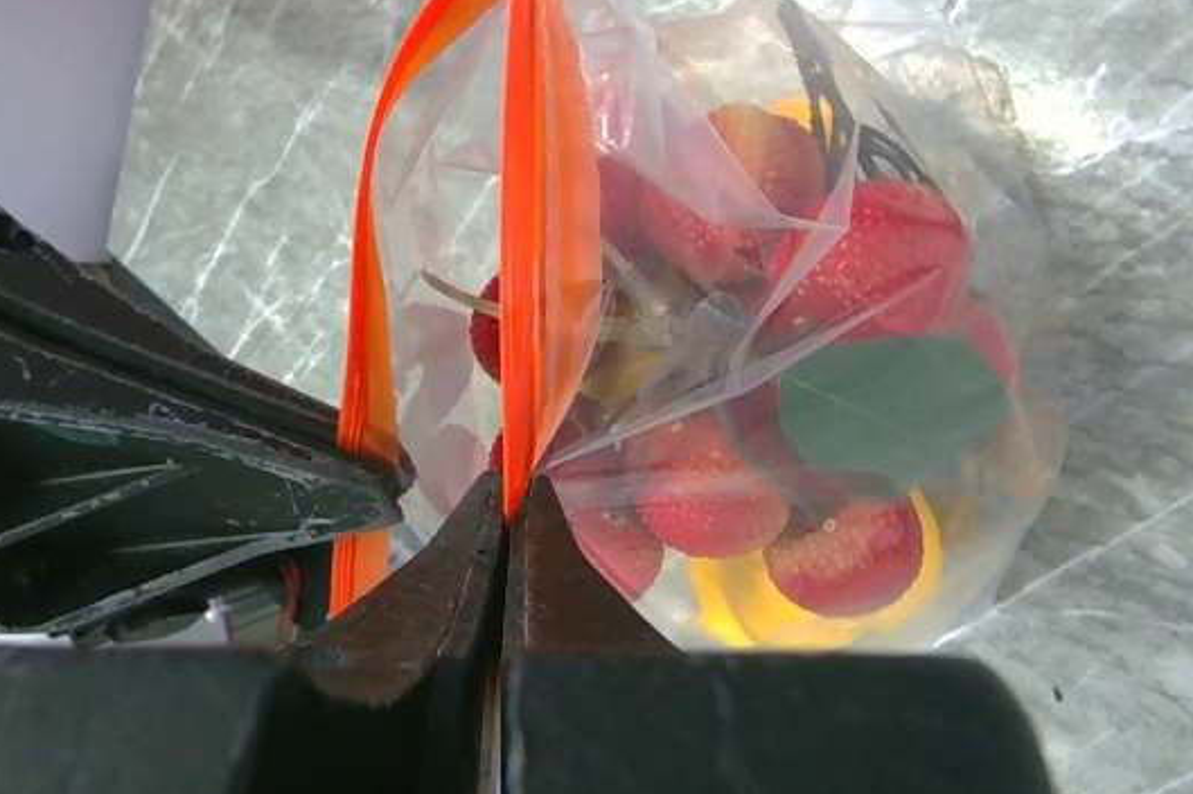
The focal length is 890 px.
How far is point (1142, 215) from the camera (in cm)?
28.8
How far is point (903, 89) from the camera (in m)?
0.327
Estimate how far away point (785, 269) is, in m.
0.201
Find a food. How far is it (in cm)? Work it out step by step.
Position in the image: (704, 501)
Edge pixels: (657, 534), (744, 458)
Size in pixels = sqrt((744 - 657)^2 + (534 - 458)^2) = 116 px
Physical size ≈ 2.6 cm
Depth = focal length * physical size / size in pixels = 890 * 2.6 / 116 = 19.9 cm
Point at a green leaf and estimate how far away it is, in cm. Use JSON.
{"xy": [891, 409], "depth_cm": 21.5}
